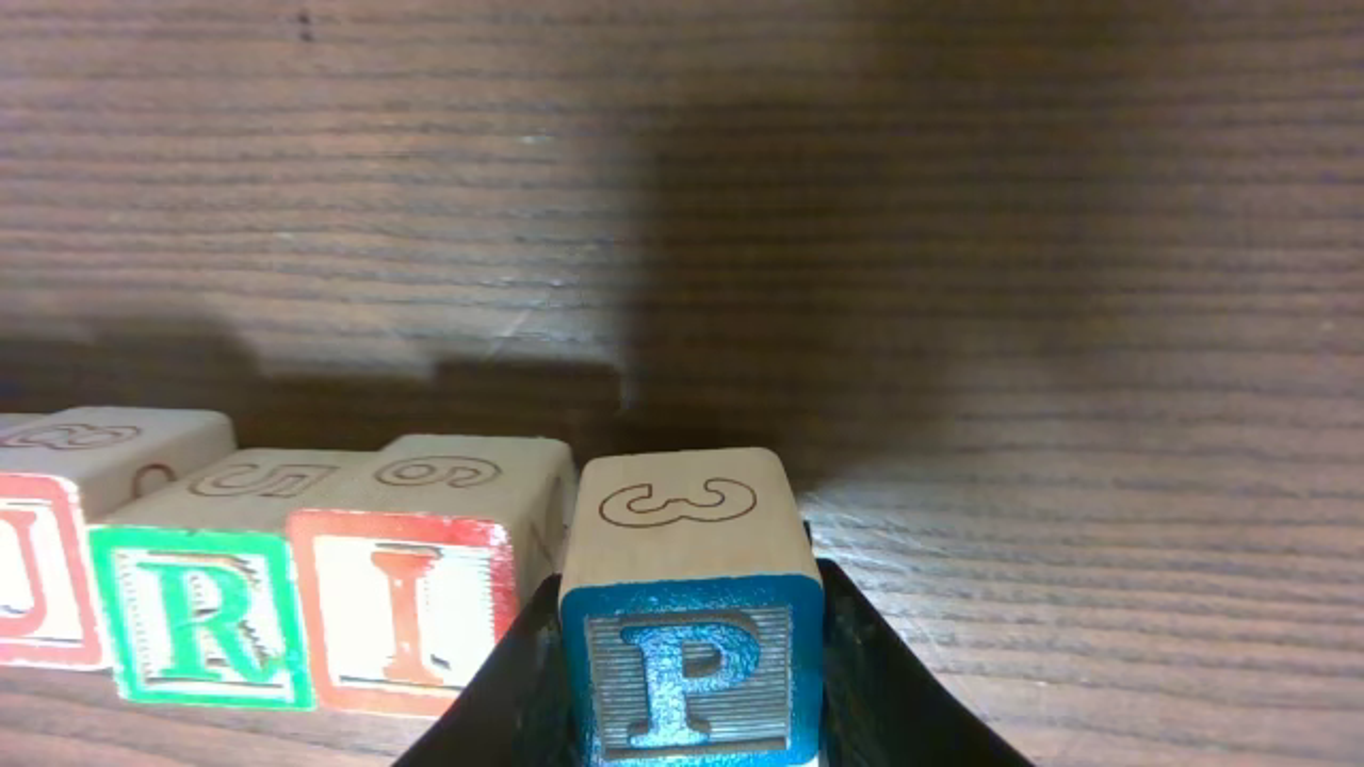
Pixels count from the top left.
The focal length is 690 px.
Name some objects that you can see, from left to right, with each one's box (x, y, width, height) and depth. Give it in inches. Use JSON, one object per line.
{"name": "red letter block", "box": [0, 407, 234, 262], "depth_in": 3.6}
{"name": "green letter block", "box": [90, 526, 223, 183], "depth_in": 3.7}
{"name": "red letter block", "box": [290, 435, 285, 281], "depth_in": 3.5}

